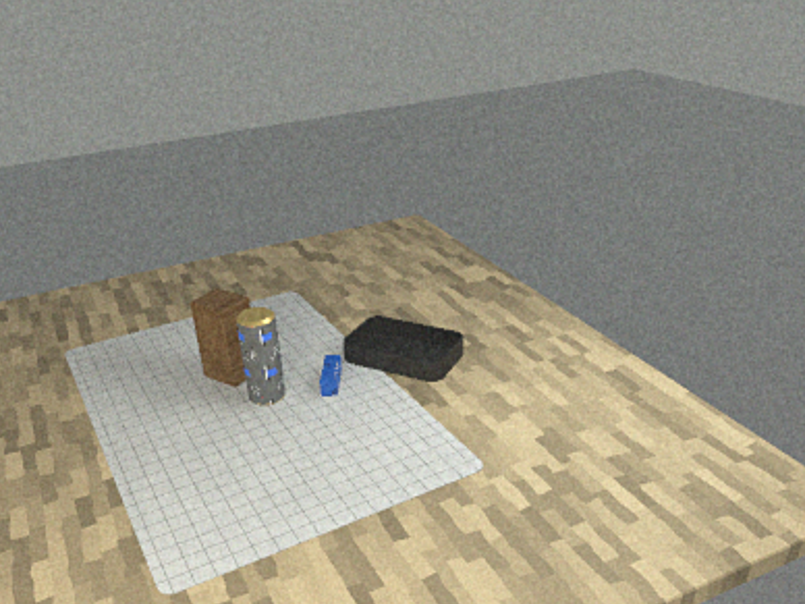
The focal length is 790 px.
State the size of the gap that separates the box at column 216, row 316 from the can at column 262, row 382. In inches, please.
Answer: 1.3
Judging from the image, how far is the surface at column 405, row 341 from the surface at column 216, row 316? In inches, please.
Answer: 12.1
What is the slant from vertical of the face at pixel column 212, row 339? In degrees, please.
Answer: 0
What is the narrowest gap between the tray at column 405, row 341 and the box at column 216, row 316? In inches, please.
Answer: 5.1
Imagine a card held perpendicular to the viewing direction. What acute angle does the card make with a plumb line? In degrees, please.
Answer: 26
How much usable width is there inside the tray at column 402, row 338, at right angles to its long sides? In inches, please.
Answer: 3.9
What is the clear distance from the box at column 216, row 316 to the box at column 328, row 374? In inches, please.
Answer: 4.0
